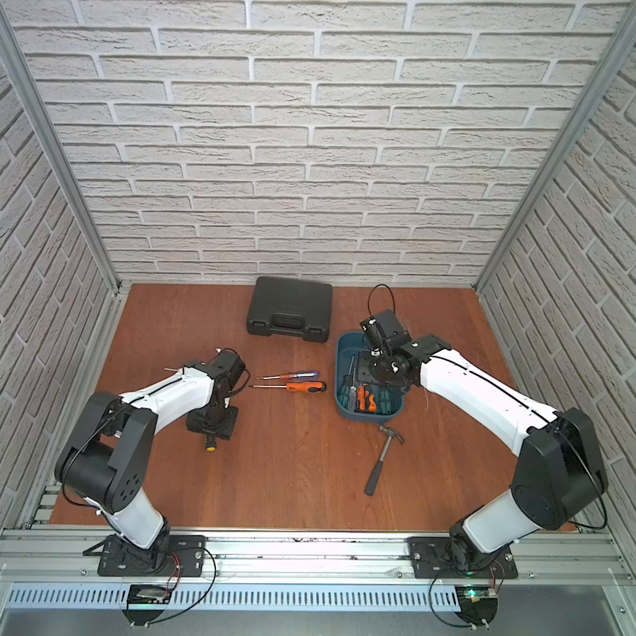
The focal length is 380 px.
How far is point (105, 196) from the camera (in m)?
1.03
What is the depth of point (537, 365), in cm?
99.9
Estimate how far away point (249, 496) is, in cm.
83.3
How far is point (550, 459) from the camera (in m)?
0.43
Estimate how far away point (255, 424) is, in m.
0.94
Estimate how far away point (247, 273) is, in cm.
124.4
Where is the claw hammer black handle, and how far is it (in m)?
(371, 485), 0.844 m
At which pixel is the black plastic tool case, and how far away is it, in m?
(270, 296), 1.164 m
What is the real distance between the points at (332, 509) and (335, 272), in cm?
70.7
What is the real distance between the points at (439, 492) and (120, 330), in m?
0.93
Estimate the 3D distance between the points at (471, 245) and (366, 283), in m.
0.33
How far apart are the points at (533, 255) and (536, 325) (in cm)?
18.8
